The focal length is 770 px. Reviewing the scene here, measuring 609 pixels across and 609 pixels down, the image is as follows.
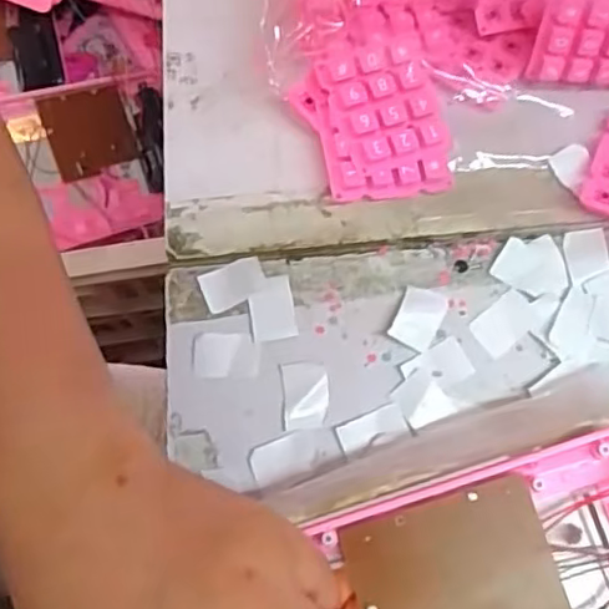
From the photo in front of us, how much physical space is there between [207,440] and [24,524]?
100 mm

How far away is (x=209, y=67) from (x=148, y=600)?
25.5 cm

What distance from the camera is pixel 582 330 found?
0.34 m

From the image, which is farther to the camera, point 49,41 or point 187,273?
point 49,41

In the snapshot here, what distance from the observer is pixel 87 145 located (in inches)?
26.57

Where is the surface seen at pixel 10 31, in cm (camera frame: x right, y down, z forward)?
(-25.5, -23.8, 66.6)

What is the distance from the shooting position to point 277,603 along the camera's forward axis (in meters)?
0.26

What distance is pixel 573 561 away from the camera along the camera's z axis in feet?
0.94

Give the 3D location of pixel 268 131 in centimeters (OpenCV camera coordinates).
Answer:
(-1.8, -8.5, 37.2)

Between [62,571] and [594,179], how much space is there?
0.27 meters

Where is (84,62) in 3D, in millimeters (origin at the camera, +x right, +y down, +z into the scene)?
(-204, -225, 709)

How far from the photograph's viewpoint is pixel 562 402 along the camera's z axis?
0.32 m

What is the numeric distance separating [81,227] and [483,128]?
0.41m

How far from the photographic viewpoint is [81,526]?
0.26m

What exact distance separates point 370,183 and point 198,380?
0.12 m

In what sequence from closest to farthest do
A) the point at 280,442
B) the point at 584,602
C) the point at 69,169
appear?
the point at 584,602
the point at 280,442
the point at 69,169

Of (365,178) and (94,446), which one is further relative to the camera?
(365,178)

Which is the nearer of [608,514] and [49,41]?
[608,514]

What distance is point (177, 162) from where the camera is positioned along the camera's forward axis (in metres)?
0.37

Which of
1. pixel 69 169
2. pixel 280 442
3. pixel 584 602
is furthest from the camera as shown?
pixel 69 169

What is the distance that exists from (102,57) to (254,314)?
1.506 feet

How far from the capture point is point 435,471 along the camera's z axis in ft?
0.98

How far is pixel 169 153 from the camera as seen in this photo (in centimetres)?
37.5
